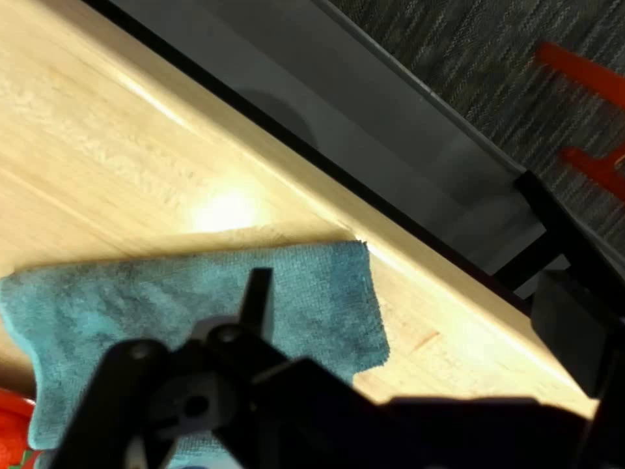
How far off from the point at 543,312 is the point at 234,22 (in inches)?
45.42

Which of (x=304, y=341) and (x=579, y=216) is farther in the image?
(x=579, y=216)

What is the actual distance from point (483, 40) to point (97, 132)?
1.077 meters

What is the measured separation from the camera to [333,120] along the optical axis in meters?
1.234

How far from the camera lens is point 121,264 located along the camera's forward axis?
0.268 m

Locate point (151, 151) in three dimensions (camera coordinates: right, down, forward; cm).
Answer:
(-8.2, -4.2, 24.4)

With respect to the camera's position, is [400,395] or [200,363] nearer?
[200,363]

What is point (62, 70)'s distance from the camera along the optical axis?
225 mm

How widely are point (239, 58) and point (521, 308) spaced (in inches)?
40.72

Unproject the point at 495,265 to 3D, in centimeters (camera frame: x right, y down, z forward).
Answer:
(54.0, 9.1, 139.9)

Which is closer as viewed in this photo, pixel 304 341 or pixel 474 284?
pixel 304 341

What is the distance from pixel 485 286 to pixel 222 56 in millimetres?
1043

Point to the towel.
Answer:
(175,292)

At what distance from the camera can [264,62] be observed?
1.180m

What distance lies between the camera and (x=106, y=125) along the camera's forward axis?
9.38 inches

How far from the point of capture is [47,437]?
258mm

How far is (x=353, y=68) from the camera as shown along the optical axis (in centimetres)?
116.7

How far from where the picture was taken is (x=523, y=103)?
1.169m
